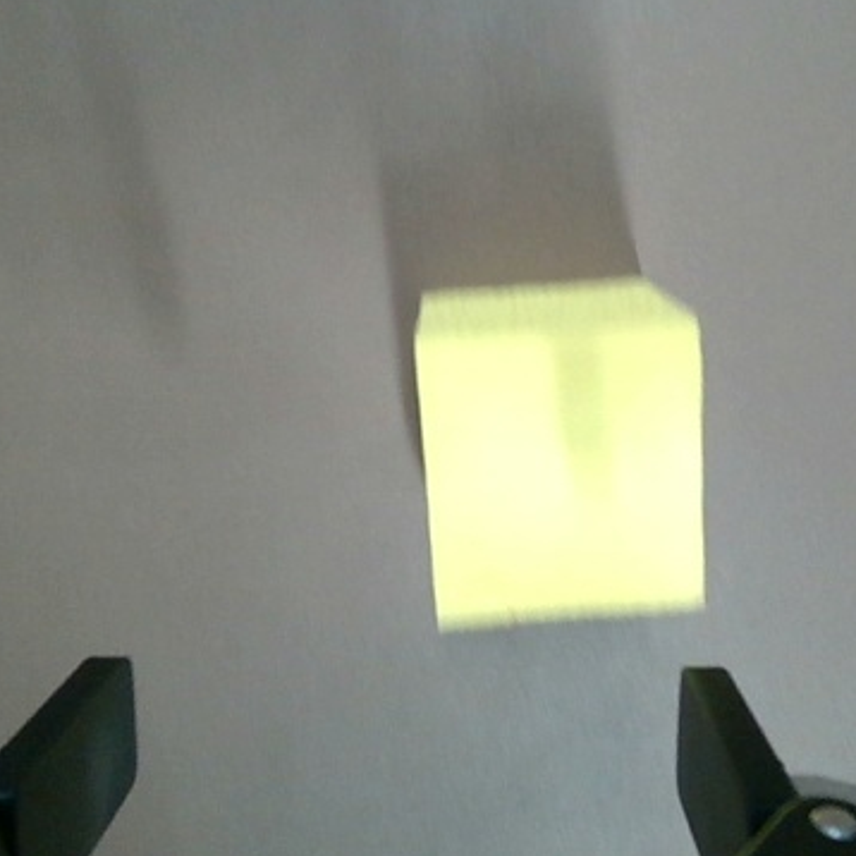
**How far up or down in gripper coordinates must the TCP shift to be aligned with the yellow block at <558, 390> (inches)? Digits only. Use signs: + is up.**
2.1

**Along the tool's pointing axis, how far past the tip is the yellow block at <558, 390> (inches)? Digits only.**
1.4

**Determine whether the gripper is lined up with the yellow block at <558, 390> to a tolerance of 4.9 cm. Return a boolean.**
false

